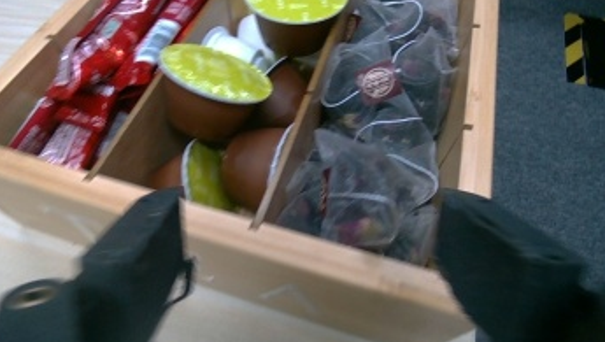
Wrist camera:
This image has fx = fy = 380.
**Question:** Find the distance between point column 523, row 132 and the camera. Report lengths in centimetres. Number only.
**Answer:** 107.8

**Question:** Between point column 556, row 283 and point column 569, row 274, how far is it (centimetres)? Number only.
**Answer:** 0.2

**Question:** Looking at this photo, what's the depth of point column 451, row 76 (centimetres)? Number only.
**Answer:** 20.1

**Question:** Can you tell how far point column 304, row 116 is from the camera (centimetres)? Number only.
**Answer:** 17.0

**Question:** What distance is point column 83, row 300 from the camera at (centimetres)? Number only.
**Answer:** 6.0

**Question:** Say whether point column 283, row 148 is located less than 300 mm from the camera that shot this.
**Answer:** yes

